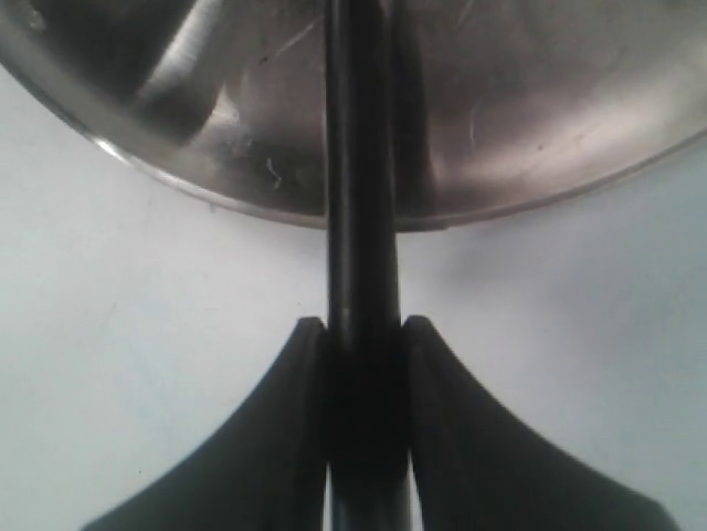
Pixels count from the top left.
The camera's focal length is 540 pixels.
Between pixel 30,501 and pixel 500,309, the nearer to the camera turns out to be pixel 500,309.
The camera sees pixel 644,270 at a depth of 15.0 centimetres.
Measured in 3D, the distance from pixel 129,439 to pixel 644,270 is 17.7 centimetres.
